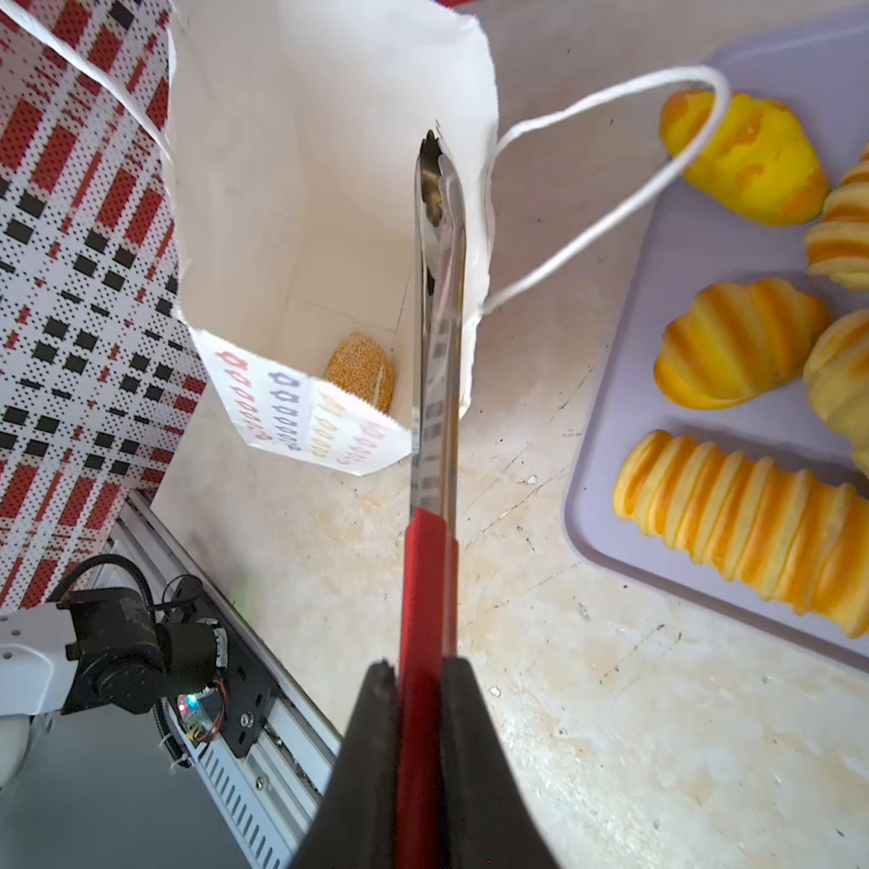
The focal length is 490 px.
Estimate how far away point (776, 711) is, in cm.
25.8
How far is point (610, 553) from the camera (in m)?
0.322
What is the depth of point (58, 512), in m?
0.654
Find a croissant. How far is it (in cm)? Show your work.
Position in the image: (827, 550)
Edges: (757, 591), (797, 473)
Span in pixels = √((797 - 757)² + (591 - 473)²) = 125 px
Actual span ≈ 6.0 cm
Distance = focal length · actual span / span in pixels = 490 · 6.0 / 125 = 23.5 cm
